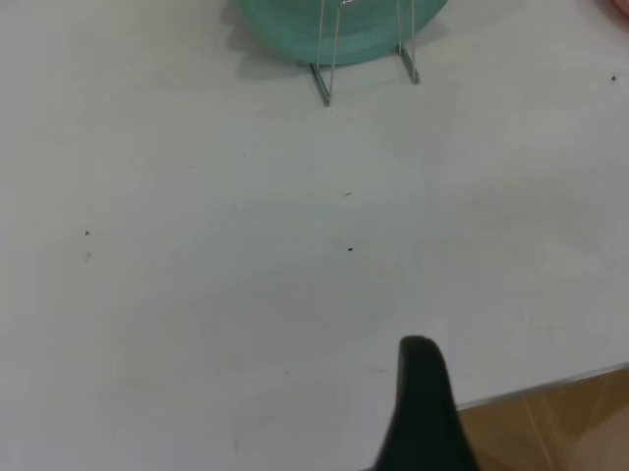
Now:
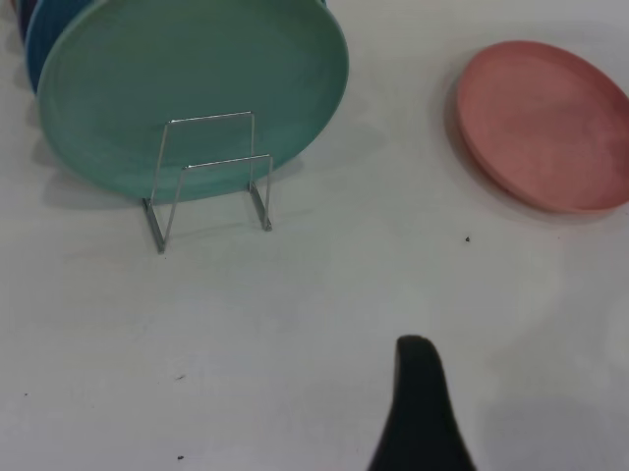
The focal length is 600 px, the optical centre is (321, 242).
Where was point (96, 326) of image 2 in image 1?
[281, 159]
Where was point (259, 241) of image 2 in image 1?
[409, 93]
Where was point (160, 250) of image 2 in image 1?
[326, 103]
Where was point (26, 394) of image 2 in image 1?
[233, 206]
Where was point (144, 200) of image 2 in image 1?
[312, 65]
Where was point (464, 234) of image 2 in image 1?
[609, 74]
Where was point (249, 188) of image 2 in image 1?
[398, 52]
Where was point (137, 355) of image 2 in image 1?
[312, 179]
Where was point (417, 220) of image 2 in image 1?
[559, 66]
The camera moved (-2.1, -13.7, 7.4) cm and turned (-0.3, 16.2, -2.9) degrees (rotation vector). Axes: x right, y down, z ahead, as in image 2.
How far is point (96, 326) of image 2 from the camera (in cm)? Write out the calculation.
Same point in image 1: (281, 159)
Lens distortion: small
With the camera's turn undone = (281, 159) rotated by (0.3, -16.2, 2.9) degrees = (107, 144)
Disparity in y = 144 - 326 = -182 px
Pixels from centre = 144 - 242 = -98 px
Depth = (focal length * move down - pixels from centre * move ahead) / disparity = (600 * (-13.7) - (-98) * 7.4) / (-182) = (-8220 - (-725.2)) / (-182) = -7494.8 / (-182) = 41.2 cm
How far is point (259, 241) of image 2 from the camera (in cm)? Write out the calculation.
Same point in image 1: (409, 93)
Lens distortion: small
With the camera's turn undone = (409, 93) rotated by (0.3, -16.2, 2.9) degrees = (246, 90)
Disparity in y = 90 - 241 = -151 px
Pixels from centre = 90 - 242 = -152 px
Depth = (focal length * move down - pixels from centre * move ahead) / disparity = (600 * (-13.7) - (-152) * 7.4) / (-151) = (-8220 - (-1124.8)) / (-151) = -7095.2 / (-151) = 47.0 cm
